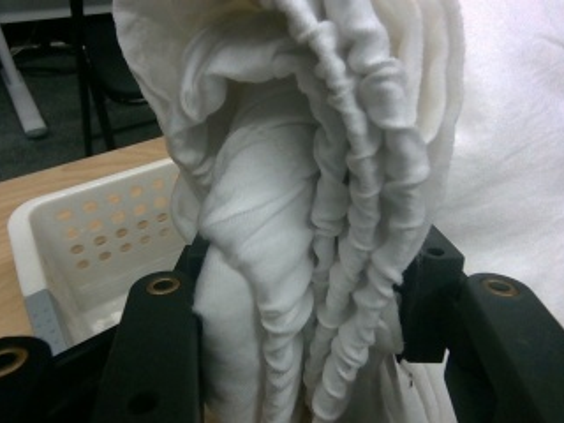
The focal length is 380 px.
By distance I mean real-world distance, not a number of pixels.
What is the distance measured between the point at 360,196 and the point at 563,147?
116 millimetres

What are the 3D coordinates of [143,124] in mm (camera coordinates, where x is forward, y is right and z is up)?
(1364, -499, 314)

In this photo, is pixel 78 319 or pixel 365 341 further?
pixel 78 319

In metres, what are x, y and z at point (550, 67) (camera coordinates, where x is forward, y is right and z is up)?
(0.140, 0.097, 0.052)

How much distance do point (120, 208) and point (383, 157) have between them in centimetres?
22.6

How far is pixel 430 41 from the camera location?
6.3 cm

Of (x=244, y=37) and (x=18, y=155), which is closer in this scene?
(x=244, y=37)

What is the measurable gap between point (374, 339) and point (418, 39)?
0.056 meters

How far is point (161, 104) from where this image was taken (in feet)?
0.276

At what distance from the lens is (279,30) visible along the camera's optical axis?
0.066 metres

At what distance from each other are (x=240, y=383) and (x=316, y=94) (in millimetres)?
57

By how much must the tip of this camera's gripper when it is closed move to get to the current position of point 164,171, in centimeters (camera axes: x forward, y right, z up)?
(14.3, -8.6, 3.4)

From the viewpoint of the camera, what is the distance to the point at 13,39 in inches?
68.09

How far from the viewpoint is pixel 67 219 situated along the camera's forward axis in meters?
0.233

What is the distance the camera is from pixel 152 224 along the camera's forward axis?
0.276 m

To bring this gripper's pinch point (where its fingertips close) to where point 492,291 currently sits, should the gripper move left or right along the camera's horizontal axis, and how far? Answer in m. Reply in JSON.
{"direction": "right", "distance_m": 0.032}

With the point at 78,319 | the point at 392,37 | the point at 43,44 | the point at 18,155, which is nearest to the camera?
the point at 392,37

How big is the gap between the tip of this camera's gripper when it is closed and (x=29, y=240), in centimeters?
16.3

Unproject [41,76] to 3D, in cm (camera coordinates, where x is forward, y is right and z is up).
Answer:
(164.5, -105.7, 59.3)

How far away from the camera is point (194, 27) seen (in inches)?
2.86

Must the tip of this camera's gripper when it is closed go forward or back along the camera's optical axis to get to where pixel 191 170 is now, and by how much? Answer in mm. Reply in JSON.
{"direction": "back", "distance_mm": 25}

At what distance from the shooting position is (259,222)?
7.5 cm

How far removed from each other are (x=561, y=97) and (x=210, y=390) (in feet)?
0.504

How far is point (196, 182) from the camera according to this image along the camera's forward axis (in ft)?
0.301

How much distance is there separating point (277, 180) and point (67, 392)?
52 millimetres

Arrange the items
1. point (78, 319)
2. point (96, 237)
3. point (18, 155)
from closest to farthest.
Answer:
point (78, 319)
point (96, 237)
point (18, 155)
